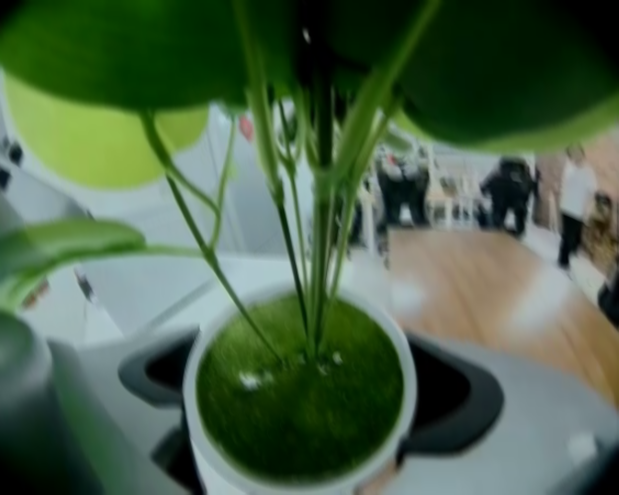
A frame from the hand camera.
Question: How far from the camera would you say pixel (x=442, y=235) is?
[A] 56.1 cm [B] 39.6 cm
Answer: [A] 56.1 cm

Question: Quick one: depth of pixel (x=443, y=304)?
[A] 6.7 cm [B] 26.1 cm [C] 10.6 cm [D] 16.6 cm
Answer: [B] 26.1 cm

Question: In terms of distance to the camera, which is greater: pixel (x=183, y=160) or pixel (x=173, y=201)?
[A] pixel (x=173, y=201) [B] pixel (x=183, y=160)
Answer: [B] pixel (x=183, y=160)

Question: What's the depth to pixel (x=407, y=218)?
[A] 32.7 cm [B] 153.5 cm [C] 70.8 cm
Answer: [B] 153.5 cm

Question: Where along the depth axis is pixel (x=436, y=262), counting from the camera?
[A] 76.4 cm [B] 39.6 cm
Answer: [B] 39.6 cm

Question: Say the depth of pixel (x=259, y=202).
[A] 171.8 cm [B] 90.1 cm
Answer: [B] 90.1 cm

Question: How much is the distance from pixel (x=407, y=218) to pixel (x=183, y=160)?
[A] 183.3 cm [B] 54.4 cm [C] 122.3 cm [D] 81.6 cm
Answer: [A] 183.3 cm

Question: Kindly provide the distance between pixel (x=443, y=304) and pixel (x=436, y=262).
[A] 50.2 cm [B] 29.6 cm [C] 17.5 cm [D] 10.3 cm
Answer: [C] 17.5 cm

